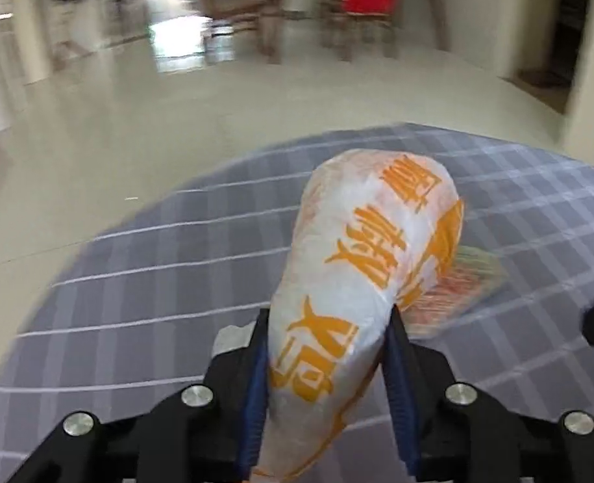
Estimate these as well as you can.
Prompt: Is it the grey checked tablecloth at 127,305 or pixel 291,131 that's farther from the camera?
Response: pixel 291,131

Prompt: From this vantage point, how far off is pixel 137,65 (metres)? Number only.
Response: 2.78

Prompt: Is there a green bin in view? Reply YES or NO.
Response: NO

